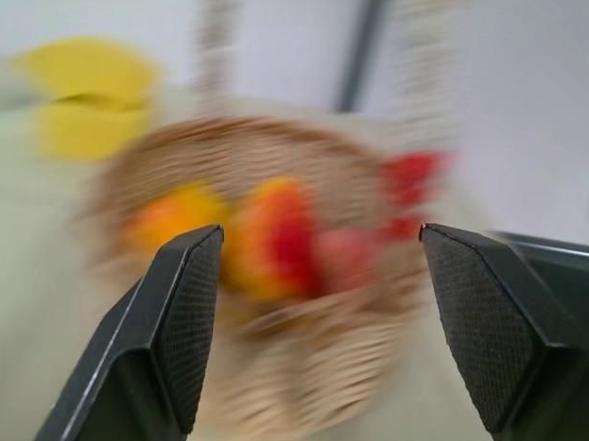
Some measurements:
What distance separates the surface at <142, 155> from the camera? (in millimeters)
258
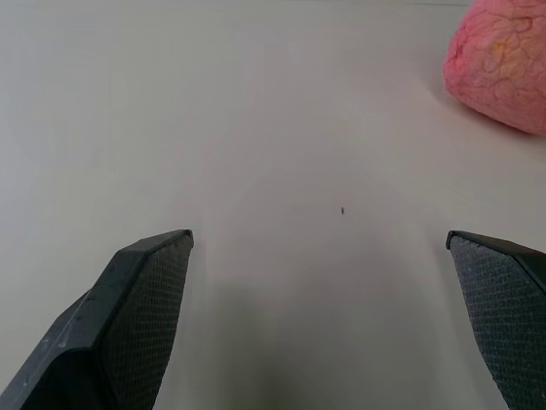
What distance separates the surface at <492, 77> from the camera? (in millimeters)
150
